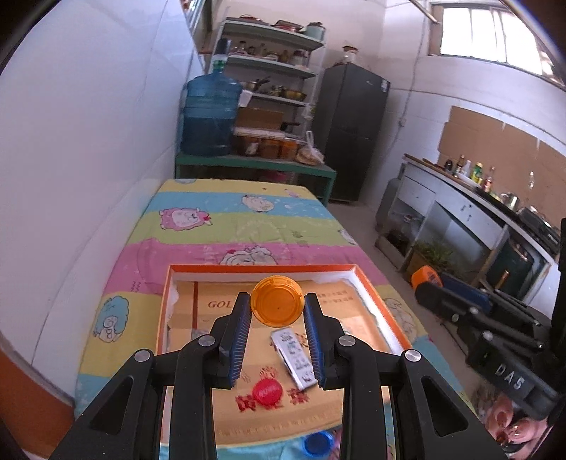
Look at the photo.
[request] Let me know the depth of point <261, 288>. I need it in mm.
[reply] 124 millimetres.
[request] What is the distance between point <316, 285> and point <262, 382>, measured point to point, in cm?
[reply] 18.8 centimetres.
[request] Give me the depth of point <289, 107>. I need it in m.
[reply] 1.983 metres.
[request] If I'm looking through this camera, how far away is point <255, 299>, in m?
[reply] 0.122 metres.
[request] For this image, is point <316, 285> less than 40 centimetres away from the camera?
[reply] Yep.
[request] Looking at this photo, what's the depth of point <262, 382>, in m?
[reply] 0.187 metres.
